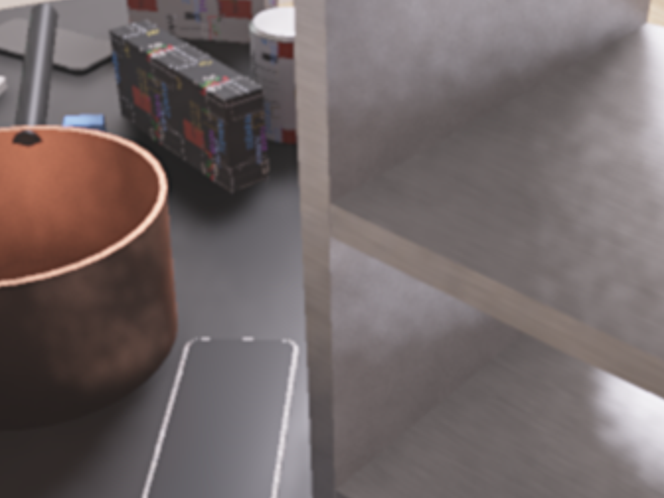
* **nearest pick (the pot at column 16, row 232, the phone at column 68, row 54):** The pot
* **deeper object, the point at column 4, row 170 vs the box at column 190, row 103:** The box at column 190, row 103
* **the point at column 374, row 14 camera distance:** 0.344 m
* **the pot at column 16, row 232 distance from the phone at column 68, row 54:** 0.386 m
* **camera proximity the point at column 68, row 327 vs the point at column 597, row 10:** The point at column 597, row 10
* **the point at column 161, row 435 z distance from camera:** 0.680 m
